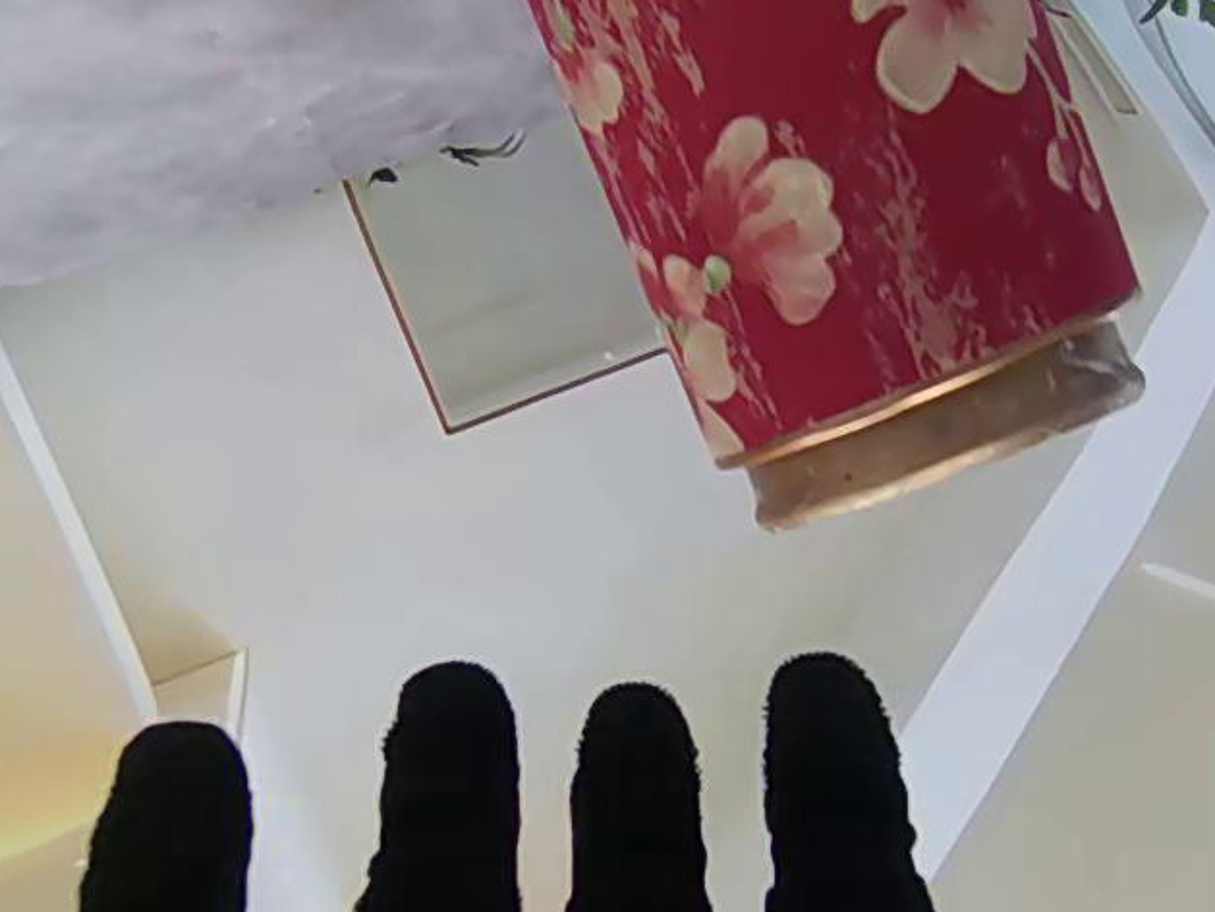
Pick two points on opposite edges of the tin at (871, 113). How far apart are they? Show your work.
True size ≈ 9.6 cm
Edges: (610, 206), (1056, 48)
Size in the image = sqrt((1056 - 610)^2 + (206 - 48)^2) = 473 px
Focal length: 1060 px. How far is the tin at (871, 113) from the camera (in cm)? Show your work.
Depth = focal length * true size / size in the image = 1060 * 9.6 / 473 = 21.5 cm
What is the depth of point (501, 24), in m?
0.372
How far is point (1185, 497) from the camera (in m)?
0.567
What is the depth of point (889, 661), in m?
0.533
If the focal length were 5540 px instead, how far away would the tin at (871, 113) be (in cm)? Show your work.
Depth = focal length * true size / size in the image = 5540 * 9.6 / 473 = 112.4 cm
